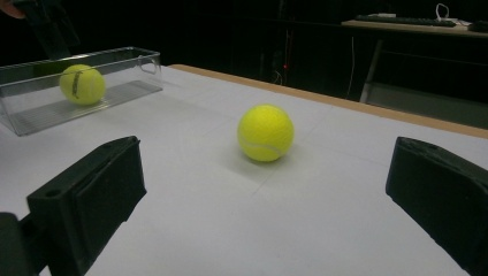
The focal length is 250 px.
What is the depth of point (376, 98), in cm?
156.6
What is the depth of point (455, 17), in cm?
135.3
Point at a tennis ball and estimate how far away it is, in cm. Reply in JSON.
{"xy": [265, 129], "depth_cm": 26.4}
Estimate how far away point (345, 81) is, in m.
1.629
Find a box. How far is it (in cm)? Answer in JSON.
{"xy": [36, 106], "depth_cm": 34.1}
